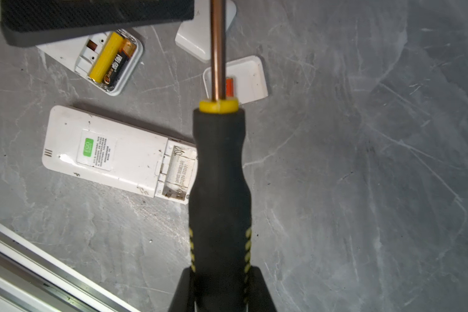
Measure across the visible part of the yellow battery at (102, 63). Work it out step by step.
True span: about 4.3 cm
Edges: (93, 80), (119, 34)
Span in the image = sqrt((119 - 93)^2 + (80 - 34)^2) = 53 px
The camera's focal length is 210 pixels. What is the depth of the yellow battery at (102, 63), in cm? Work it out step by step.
Distance = focal length * true span / span in the image = 210 * 4.3 / 53 = 17.0 cm
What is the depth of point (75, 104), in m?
0.199
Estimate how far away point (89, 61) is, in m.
0.182
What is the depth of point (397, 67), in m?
0.210
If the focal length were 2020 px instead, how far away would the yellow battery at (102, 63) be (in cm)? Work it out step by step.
Distance = focal length * true span / span in the image = 2020 * 4.3 / 53 = 163.9 cm
